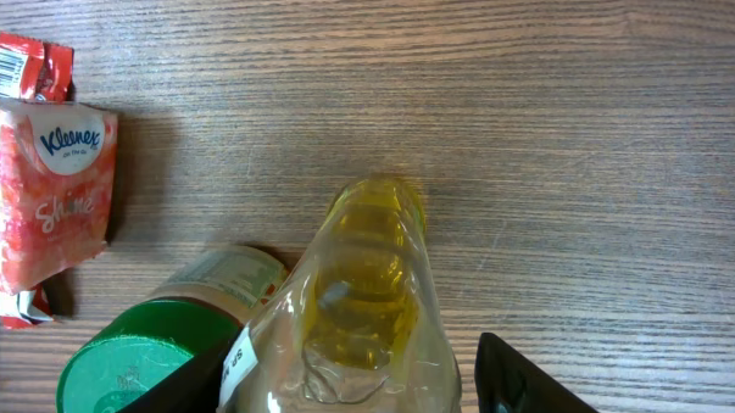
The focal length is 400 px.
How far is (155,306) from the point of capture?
0.432 feet

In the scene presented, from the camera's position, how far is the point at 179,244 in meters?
0.20

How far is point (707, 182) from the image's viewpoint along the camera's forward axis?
0.17 m

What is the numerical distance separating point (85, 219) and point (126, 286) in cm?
4.8

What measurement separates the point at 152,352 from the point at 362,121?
12.0cm

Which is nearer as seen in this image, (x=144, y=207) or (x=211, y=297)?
(x=211, y=297)

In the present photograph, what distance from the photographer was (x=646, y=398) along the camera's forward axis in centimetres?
20.1

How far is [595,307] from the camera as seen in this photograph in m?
0.19

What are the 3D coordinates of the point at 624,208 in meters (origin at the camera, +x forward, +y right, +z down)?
(0.178, 0.115, 0.001)

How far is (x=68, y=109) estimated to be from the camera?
0.528 ft

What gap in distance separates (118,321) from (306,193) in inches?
3.60

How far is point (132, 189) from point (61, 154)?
4.3 centimetres

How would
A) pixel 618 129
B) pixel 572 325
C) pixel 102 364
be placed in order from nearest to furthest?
pixel 102 364
pixel 618 129
pixel 572 325

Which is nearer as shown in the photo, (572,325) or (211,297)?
(211,297)

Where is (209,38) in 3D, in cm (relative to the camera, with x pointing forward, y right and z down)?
(17.4, -7.1, -7.5)

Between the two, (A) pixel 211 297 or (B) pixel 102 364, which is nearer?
(B) pixel 102 364

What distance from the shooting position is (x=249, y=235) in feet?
0.64

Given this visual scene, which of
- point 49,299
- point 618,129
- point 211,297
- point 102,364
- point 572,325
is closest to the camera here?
point 102,364

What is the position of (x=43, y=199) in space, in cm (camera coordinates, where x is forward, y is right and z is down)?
(15.2, -12.8, -0.3)

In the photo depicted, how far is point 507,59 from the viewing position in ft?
0.55

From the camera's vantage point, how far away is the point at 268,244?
0.20 m

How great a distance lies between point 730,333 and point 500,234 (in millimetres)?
119
